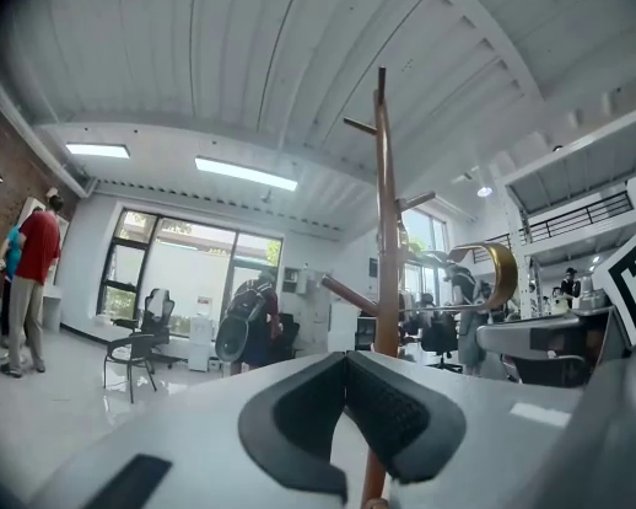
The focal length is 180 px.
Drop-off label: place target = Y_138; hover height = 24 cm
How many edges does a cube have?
Twelve edges
The point at column 384, row 250 and the spot at pixel column 244, row 248: distance? Use cm.
367
Compare the depth of the spot at pixel column 360, row 202 and the spot at pixel column 413, row 107. Which is farther?
spot at pixel column 360, row 202
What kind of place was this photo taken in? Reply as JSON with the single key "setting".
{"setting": "a bright indoor workspace with white walls, large windows and office chairs"}
What's the range from the camera to the spot at pixel column 328, row 258? Use cm.
390
So how far away from us is the point at column 384, row 250 in this picture? Use cm.
27
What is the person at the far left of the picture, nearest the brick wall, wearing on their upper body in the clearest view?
It is a red top, worn with light-coloured trousers.
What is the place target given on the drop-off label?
The place target is Y_138.
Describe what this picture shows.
A dark two-fingered gripper is in front of a brown wooden stand with pegs, one holding a shiny gold ring-like object, in a bright room with people, chairs and large windows.
